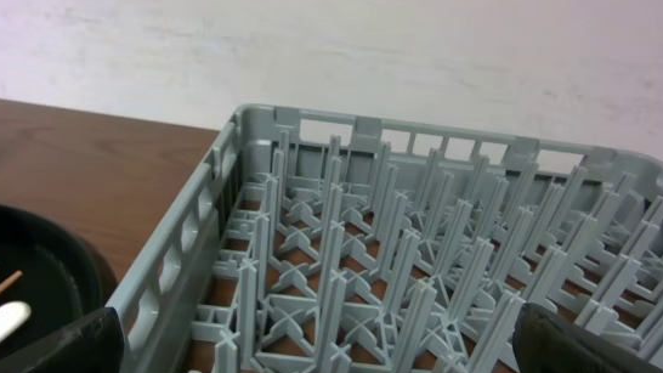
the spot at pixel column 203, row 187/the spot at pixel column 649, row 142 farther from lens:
spot at pixel column 649, row 142
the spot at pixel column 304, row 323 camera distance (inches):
12
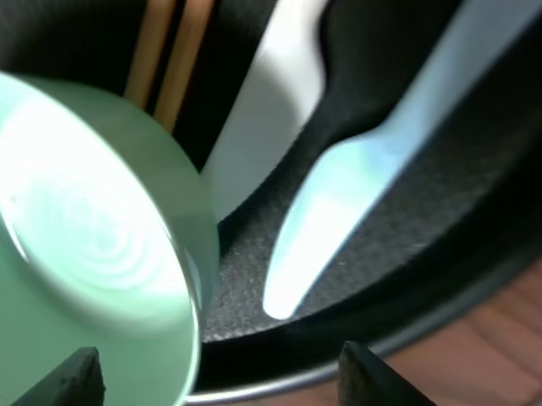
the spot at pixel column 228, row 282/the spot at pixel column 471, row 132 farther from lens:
spot at pixel column 228, row 282
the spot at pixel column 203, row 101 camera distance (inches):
6
